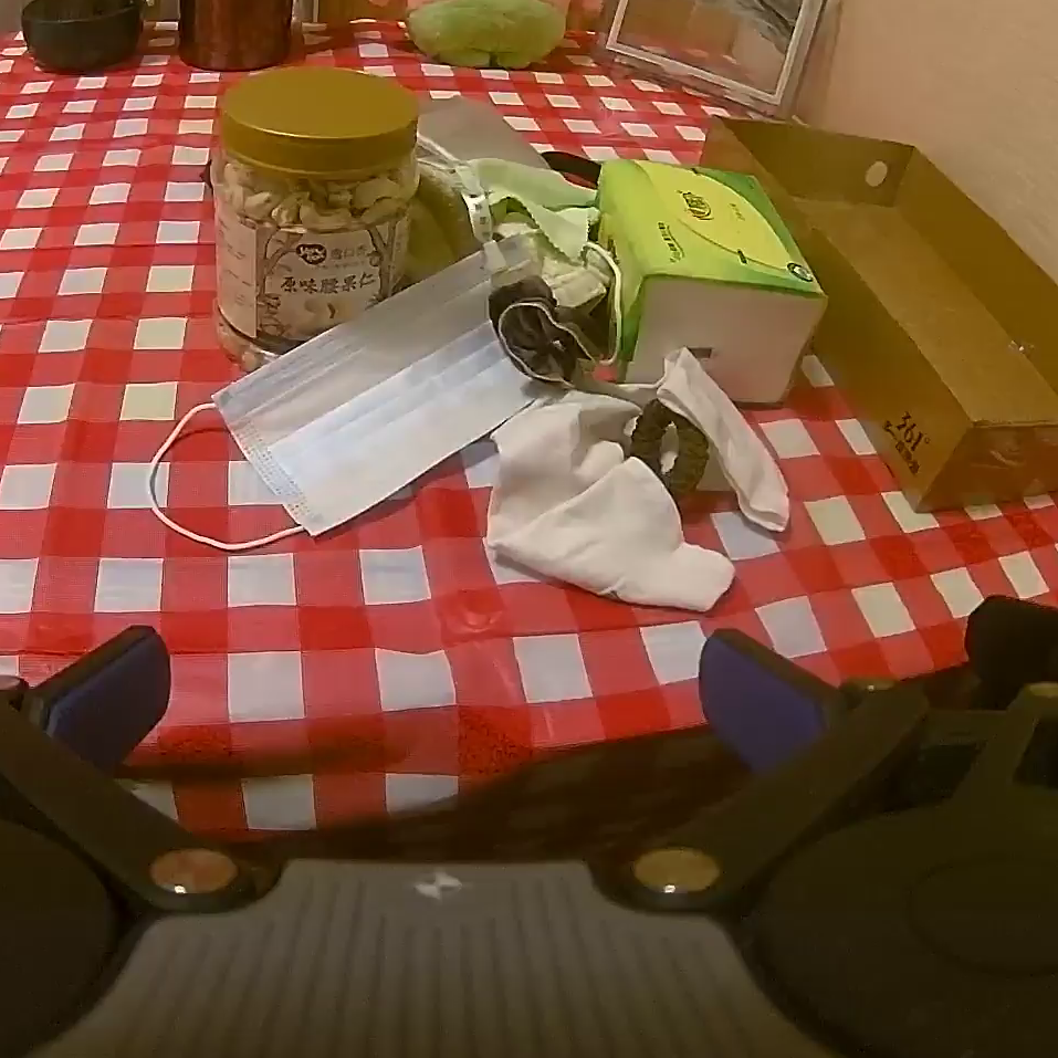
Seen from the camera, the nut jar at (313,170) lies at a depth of 0.340 metres.
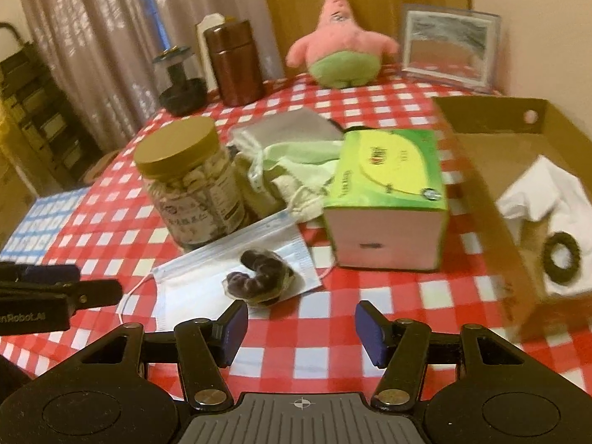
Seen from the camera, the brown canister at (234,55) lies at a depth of 0.593 metres.
